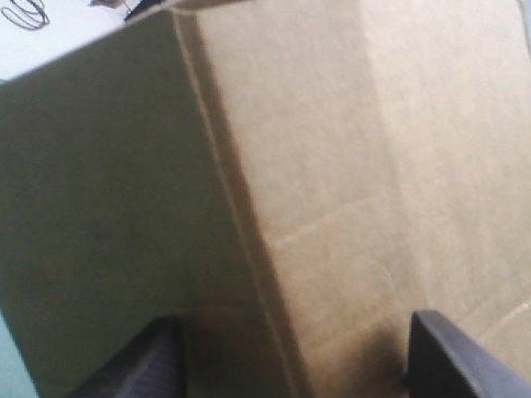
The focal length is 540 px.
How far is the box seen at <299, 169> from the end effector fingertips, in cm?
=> The box seen at <299, 169> is 4.1 cm away.
